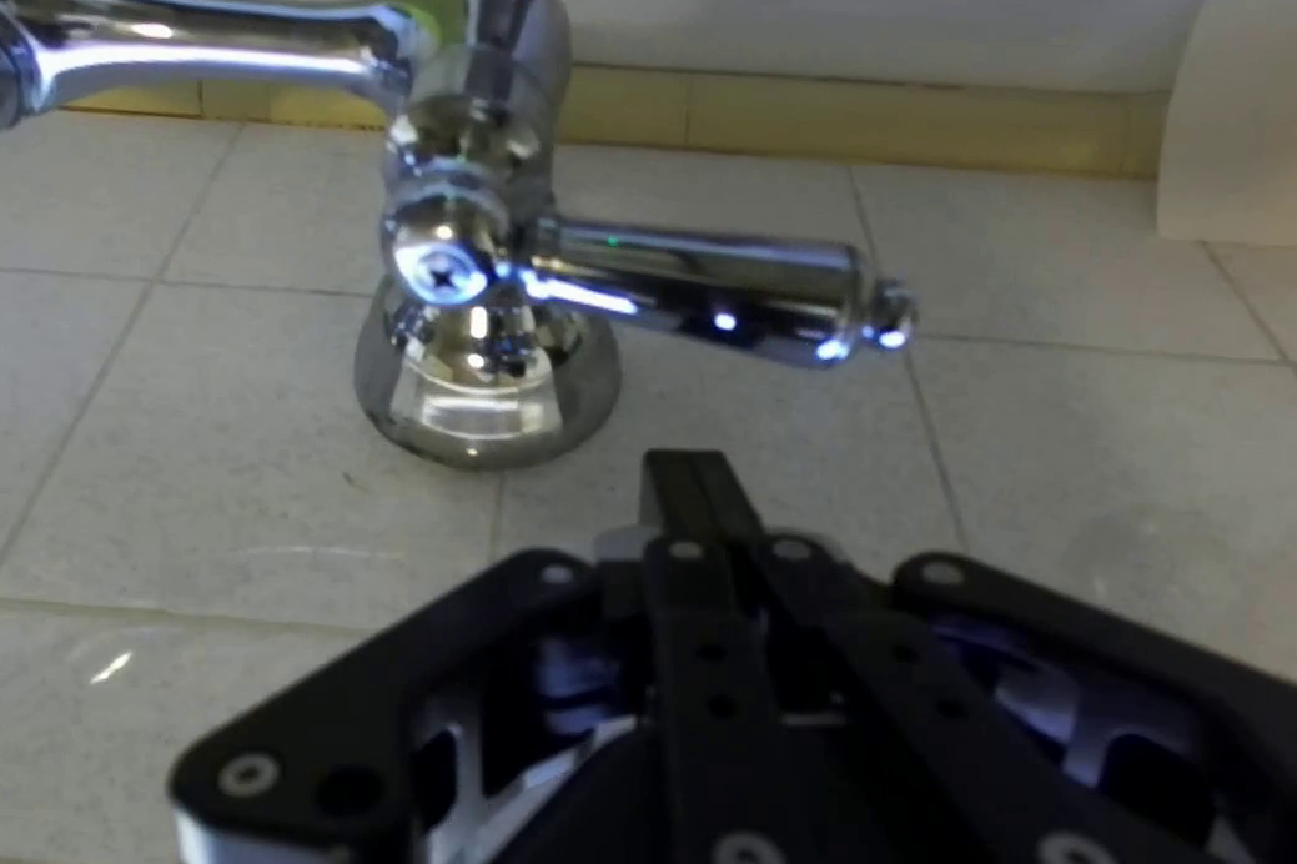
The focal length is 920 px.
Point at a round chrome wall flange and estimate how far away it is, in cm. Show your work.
Pixel: (483, 378)
Edge pixels: (354, 362), (615, 398)
Apparent size = sqrt((615 - 354)**2 + (398 - 362)**2) = 263 px
Real size ~ 7.0 cm
Distance = focal length * real size / apparent size = 920 * 7.0 / 263 = 24.5 cm
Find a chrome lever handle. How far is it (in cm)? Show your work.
Pixel: (788, 300)
Edge pixels: (518, 276), (916, 314)
Apparent size = sqrt((916 - 518)**2 + (314 - 276)**2) = 400 px
Real size ~ 6.2 cm
Distance = focal length * real size / apparent size = 920 * 6.2 / 400 = 14.3 cm
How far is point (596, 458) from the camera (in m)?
0.23
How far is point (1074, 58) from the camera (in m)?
0.32
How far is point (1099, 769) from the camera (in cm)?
10.1
